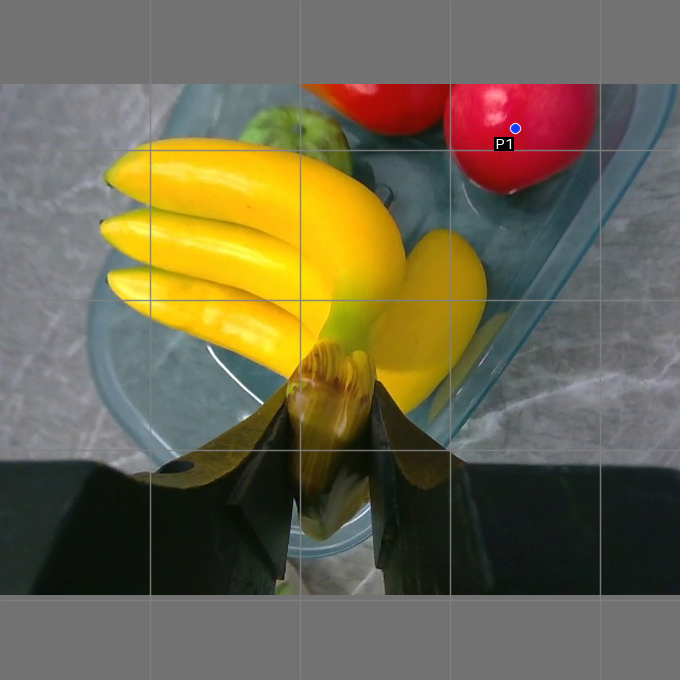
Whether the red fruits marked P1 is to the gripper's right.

Yes.

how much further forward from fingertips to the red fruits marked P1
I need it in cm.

13.0 centimetres.

